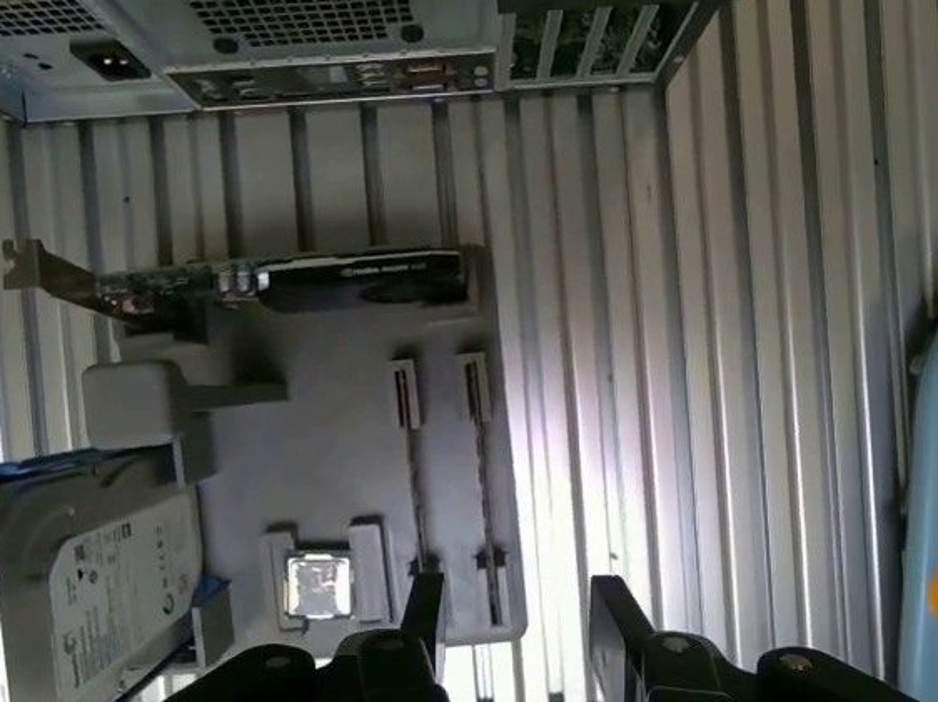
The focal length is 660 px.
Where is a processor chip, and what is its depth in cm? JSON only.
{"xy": [314, 582], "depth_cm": 34.6}
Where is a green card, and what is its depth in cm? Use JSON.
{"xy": [189, 282], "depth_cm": 28.9}
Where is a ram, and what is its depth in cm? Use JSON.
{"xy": [479, 484], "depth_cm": 35.5}
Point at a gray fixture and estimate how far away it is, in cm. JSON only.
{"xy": [339, 417], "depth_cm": 35.4}
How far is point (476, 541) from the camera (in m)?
0.36
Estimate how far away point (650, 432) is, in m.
0.36
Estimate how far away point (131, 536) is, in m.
0.29
